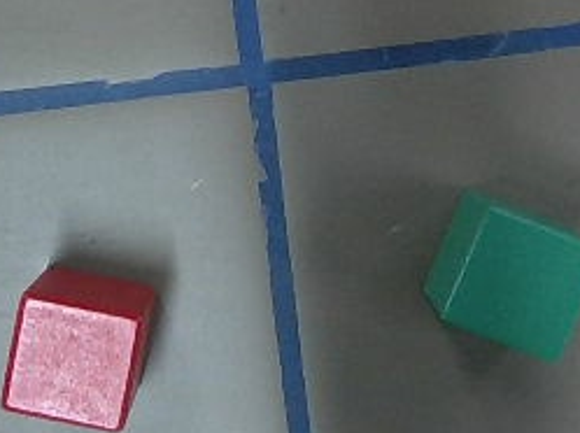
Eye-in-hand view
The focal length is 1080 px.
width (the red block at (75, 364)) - 49 millimetres
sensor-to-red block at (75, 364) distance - 406 millimetres
